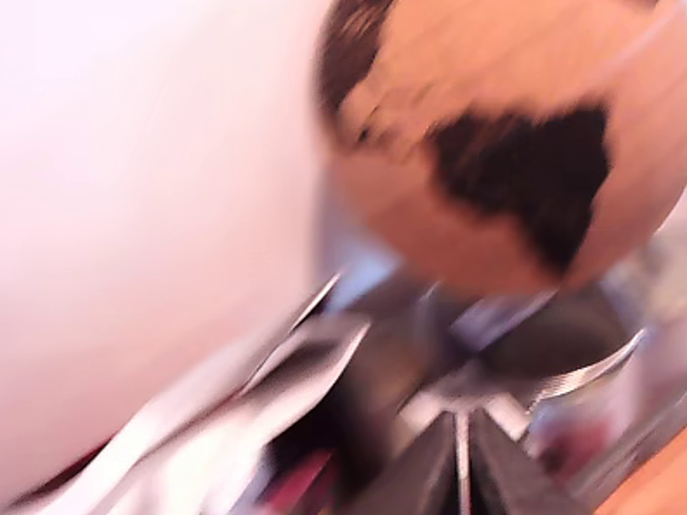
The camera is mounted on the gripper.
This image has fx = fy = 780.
The camera sees the surface at (x=670, y=500) at a depth of 567 mm.
The camera sees the surface at (x=441, y=169) at a depth of 485 mm.
The camera sees the surface at (x=56, y=408) at a depth of 585 mm.
The camera sees the surface at (x=594, y=465) at a depth of 574 mm.
The camera sees the surface at (x=276, y=401) at a depth of 490 mm.
The camera sees the surface at (x=183, y=510) at a depth of 413 mm.
